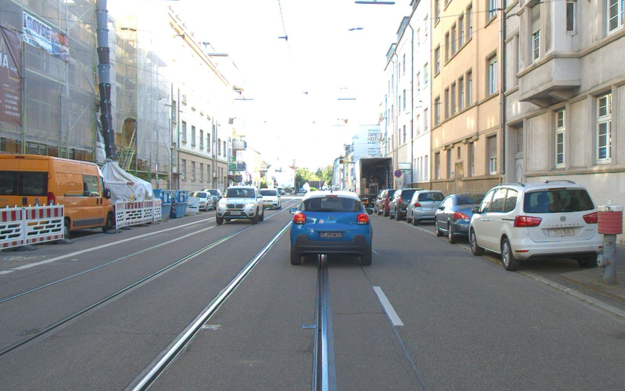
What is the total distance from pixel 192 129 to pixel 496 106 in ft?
125

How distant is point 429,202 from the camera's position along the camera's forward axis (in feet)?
91.6

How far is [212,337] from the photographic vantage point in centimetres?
691

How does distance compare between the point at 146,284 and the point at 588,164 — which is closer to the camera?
the point at 146,284

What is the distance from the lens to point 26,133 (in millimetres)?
22886

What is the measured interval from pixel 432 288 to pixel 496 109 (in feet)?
63.8

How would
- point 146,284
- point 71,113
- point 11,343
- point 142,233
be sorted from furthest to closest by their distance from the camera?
point 71,113 → point 142,233 → point 146,284 → point 11,343

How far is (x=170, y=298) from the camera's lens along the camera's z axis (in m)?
9.28

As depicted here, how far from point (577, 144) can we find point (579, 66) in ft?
7.32

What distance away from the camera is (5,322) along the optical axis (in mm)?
7702

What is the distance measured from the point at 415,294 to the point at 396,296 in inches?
14.5

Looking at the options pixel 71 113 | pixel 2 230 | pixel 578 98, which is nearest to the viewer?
pixel 2 230

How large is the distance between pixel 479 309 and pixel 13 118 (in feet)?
60.8

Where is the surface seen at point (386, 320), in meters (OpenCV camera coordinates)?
(0.90, 1.44, 7.72)

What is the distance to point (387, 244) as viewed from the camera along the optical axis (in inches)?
730

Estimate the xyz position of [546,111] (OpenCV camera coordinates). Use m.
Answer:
(8.07, -2.74, 21.62)

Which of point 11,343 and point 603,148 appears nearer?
point 11,343

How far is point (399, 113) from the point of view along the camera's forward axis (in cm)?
6398

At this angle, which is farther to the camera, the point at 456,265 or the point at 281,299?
the point at 456,265

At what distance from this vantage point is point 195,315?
7.96 m

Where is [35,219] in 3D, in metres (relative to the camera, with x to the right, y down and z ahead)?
(-7.35, 0.60, 17.31)

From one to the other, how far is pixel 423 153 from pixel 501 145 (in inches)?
837

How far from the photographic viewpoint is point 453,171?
37.0 metres
